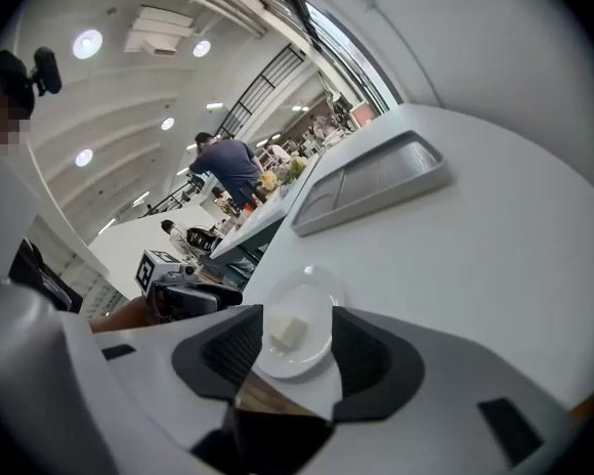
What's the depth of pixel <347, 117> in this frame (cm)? 300.4 centimeters.
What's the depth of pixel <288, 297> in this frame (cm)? 23.2 centimeters.
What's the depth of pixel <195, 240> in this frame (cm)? 178.1 centimeters.
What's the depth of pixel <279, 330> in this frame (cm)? 17.9 centimeters.
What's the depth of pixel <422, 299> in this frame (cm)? 10.9 centimeters.
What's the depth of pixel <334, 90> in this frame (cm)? 277.8 centimeters.
